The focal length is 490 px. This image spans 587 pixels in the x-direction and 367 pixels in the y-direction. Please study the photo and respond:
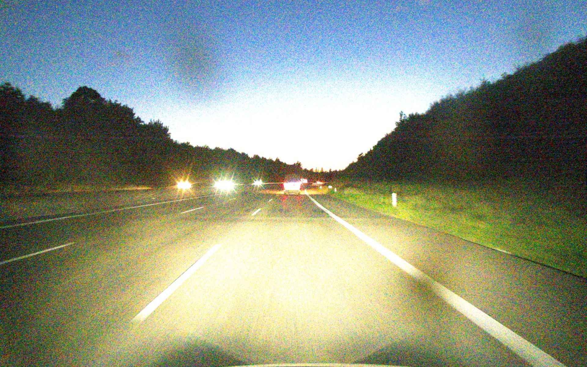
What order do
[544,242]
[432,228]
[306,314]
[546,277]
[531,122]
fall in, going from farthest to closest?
[531,122], [432,228], [544,242], [546,277], [306,314]

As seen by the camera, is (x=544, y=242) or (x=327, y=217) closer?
(x=544, y=242)

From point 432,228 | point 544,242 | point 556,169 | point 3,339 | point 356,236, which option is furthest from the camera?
point 556,169

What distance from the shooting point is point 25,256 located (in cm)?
953

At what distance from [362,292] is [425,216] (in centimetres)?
1441

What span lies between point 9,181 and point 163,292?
59332 mm

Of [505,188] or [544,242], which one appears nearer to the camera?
[544,242]

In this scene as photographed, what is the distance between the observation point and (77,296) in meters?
6.41

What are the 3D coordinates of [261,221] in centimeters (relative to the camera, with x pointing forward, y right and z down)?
(1822, -136, 145)

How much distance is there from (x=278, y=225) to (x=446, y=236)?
559 centimetres

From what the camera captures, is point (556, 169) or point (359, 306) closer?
point (359, 306)

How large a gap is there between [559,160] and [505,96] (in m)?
15.4

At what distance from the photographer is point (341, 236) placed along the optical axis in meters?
13.9

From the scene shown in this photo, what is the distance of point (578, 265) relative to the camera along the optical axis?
927cm

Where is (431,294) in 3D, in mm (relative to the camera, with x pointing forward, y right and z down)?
(6837, 1844, 1505)

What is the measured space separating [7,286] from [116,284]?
1450 mm

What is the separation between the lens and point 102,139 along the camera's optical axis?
79.2 meters

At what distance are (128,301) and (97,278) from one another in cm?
171

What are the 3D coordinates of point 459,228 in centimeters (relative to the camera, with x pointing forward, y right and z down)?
(1585, 518, 148)

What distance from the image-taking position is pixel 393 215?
23.6 metres

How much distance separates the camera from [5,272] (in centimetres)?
788

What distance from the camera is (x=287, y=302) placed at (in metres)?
6.19

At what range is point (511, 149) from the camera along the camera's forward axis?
2835cm
